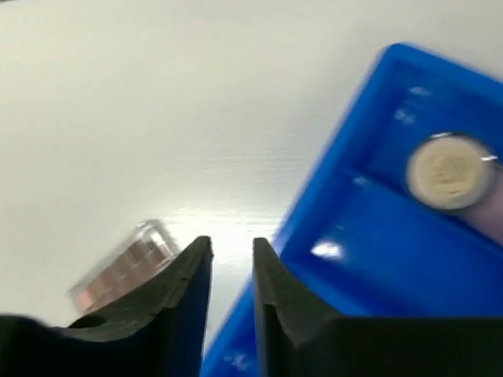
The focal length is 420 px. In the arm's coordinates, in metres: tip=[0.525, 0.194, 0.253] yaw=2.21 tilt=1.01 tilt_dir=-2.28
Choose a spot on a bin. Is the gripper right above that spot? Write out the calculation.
Bin: pixel (396, 259)
Where the gripper would land: (330, 240)
Error right in the image ≈ 0.055 m
Error up in the image ≈ -0.015 m
Image right, in the arm's axes = (cos(yaw), sin(yaw)) = (cos(2.21), sin(2.21)) = (-0.597, 0.803)
Image up, in the arm's axes = (-sin(yaw), cos(yaw)) = (-0.803, -0.597)
Move = error right * image right + error up * image up = 0.055 * (-0.597, 0.803) + (-0.015) * (-0.803, -0.597) = (-0.021, 0.053) m
Target = tip + move = (0.525, 0.194) + (-0.021, 0.053) = (0.504, 0.247) m
Length of the move = sqrt((-0.021)^2 + 0.053^2) = 0.057 m
Lined up (within 0.02 m)? 0.057 >= 0.02, so no
